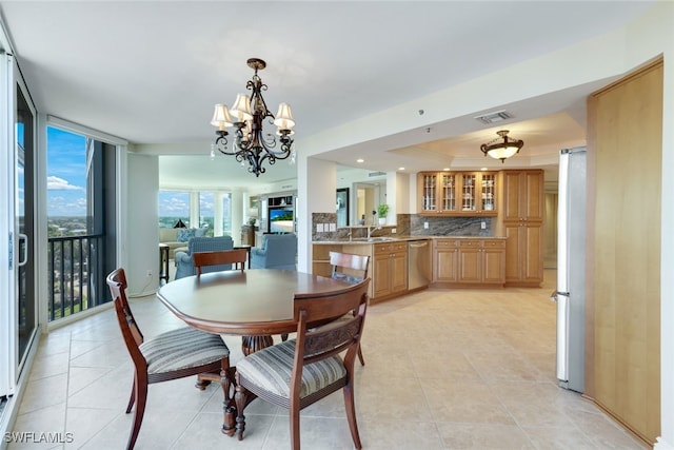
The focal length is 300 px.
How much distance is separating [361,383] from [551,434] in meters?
1.17

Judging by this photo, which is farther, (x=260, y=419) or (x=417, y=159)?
(x=417, y=159)

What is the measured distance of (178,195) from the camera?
10961 millimetres

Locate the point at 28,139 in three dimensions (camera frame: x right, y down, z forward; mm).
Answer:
(-2945, -815, 2871)

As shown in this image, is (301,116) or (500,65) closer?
(500,65)

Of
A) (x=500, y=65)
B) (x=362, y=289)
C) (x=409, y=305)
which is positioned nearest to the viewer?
(x=362, y=289)

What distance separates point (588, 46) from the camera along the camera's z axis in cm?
194

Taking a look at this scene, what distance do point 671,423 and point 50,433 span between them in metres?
3.31

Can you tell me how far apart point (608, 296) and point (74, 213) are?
5.29 m

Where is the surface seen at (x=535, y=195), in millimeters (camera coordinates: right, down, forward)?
(3563, -529, 5391)

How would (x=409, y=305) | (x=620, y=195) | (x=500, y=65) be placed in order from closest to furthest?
1. (x=620, y=195)
2. (x=500, y=65)
3. (x=409, y=305)

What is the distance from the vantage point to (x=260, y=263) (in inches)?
224

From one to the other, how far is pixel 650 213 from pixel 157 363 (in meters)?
2.82

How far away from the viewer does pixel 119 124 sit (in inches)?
144

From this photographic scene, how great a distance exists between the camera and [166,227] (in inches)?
412

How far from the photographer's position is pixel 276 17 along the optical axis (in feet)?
5.63

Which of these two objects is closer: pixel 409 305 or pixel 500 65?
pixel 500 65

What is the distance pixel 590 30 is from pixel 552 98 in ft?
1.51

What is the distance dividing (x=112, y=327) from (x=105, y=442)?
217 centimetres

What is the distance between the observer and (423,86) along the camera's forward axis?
2.61 m

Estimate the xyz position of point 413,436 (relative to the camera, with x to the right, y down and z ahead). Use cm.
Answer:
(43, 119, 170)

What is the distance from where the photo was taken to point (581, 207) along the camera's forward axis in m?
2.16

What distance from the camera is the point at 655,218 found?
5.33 feet
